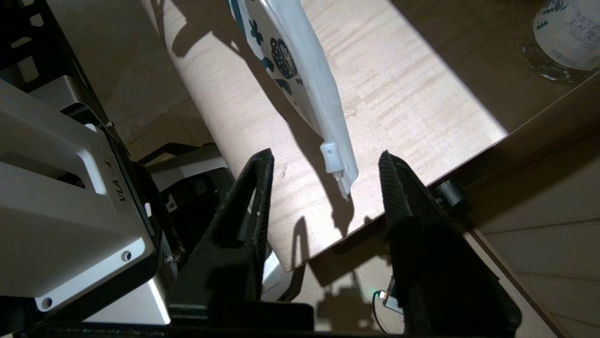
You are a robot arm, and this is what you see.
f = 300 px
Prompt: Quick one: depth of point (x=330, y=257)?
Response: Somewhere near 99.0 centimeters.

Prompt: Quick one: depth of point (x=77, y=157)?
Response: Somewhere near 34.3 centimeters.

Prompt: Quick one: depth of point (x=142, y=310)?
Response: Somewhere near 31.7 centimeters.

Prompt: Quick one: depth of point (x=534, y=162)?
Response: Somewhere near 54.1 centimeters.

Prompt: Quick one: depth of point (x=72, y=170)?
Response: Somewhere near 35.8 centimeters.

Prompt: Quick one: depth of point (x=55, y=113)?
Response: Somewhere near 32.4 centimeters.

